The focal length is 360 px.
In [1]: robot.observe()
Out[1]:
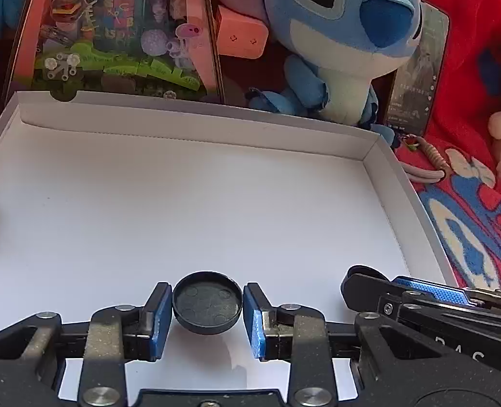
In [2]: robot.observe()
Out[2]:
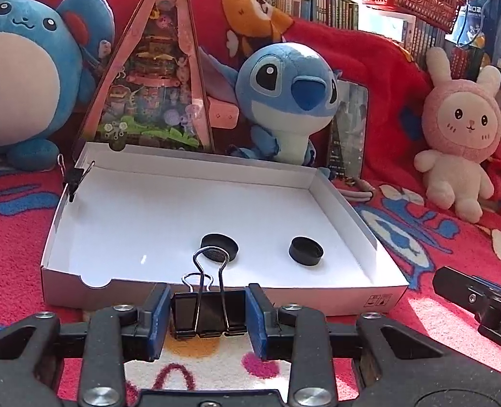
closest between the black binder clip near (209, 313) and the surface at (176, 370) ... black binder clip near (209, 313)
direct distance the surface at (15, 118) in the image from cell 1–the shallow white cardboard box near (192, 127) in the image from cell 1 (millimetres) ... 134
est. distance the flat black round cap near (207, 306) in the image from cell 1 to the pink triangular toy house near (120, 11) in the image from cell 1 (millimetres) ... 205
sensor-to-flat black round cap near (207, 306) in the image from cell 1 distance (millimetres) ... 162
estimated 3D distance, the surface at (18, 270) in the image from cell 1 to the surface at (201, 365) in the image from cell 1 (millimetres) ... 110
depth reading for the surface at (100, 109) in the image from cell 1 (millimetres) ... 238
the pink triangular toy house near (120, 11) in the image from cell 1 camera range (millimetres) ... 218
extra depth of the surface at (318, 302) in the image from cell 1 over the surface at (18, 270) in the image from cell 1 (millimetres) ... 51
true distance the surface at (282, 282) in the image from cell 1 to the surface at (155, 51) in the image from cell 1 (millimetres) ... 183
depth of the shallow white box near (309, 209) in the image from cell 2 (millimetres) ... 448
